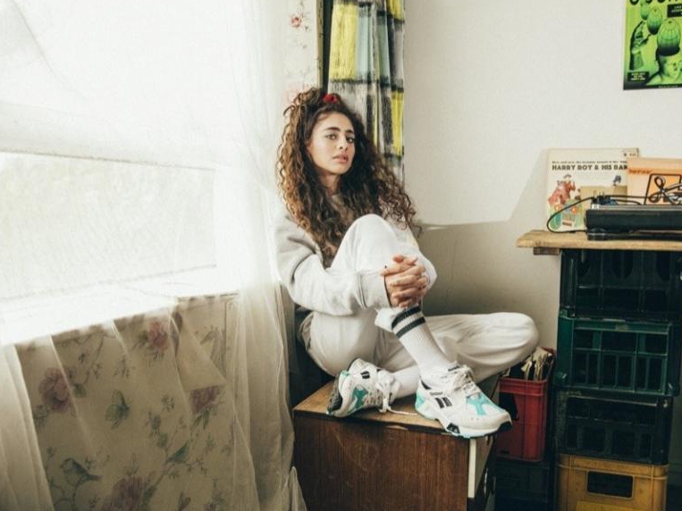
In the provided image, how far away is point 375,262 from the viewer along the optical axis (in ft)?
4.31

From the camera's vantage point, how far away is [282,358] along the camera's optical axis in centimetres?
129

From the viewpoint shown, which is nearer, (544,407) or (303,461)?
(303,461)

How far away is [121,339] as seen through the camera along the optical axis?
0.92m

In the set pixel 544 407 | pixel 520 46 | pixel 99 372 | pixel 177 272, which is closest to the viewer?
pixel 99 372

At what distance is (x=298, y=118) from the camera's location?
1505 millimetres

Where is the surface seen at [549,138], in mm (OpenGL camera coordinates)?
(766, 429, -1875)

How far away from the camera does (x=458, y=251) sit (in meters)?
2.04

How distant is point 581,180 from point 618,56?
17.5 inches

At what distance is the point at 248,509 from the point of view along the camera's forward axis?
1.17m

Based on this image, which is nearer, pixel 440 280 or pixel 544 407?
pixel 544 407

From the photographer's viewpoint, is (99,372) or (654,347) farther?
(654,347)

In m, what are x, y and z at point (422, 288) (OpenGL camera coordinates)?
(0.20, -0.08, -1.27)

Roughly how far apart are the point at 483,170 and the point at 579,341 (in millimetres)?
778

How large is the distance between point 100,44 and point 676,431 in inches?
81.3

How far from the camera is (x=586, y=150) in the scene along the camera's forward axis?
5.97 ft

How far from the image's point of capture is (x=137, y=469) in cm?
96

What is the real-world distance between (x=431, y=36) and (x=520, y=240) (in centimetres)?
98

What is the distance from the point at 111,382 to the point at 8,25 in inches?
21.9

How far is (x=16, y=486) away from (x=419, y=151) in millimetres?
1695

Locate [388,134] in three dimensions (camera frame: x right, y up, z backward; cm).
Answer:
(16, 41, -175)

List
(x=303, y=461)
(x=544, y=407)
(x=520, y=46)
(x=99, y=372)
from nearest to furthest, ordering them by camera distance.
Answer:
(x=99, y=372) → (x=303, y=461) → (x=544, y=407) → (x=520, y=46)

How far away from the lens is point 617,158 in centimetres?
178
